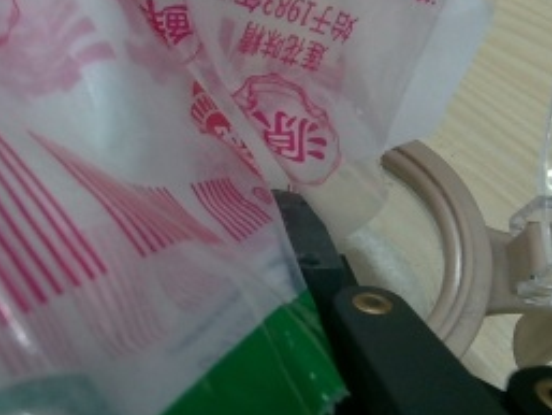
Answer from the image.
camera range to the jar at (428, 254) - 20.7 cm
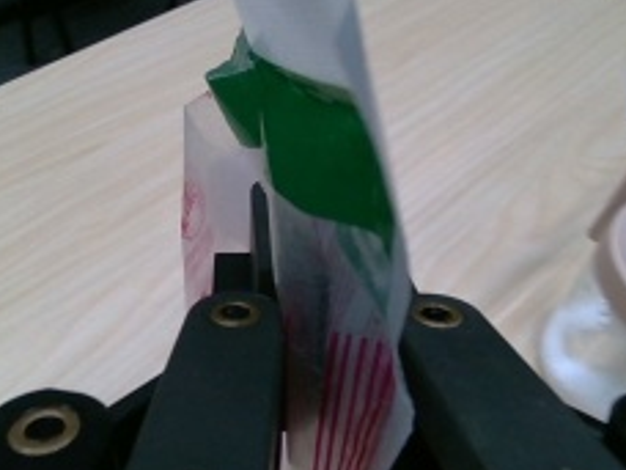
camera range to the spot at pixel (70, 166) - 38.6 cm
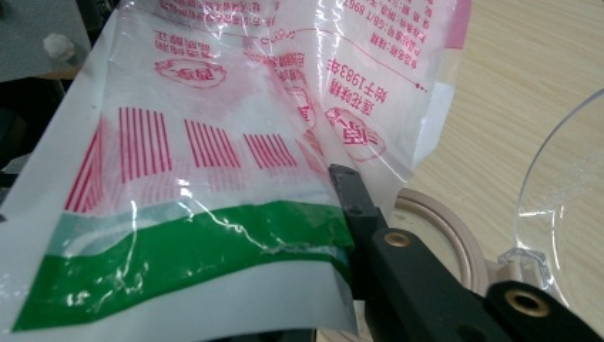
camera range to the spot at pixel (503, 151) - 26.2 cm
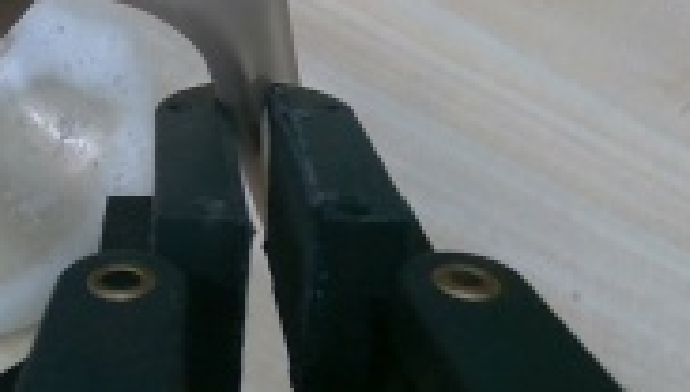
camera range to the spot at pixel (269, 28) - 10.3 cm
